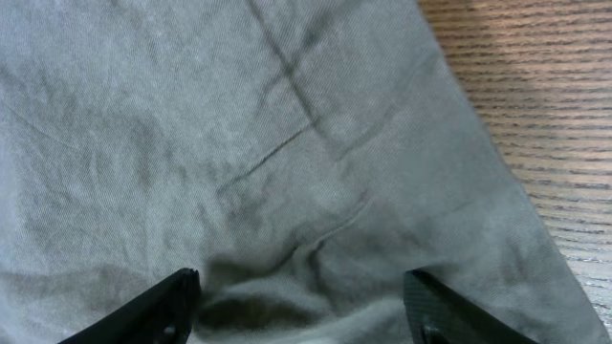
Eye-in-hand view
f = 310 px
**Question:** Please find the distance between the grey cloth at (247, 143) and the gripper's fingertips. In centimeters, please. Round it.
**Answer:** 5 cm

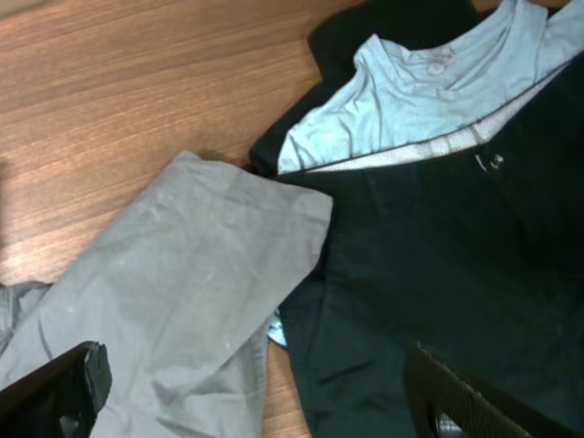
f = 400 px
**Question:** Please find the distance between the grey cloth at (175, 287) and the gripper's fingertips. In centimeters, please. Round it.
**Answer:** 26 cm

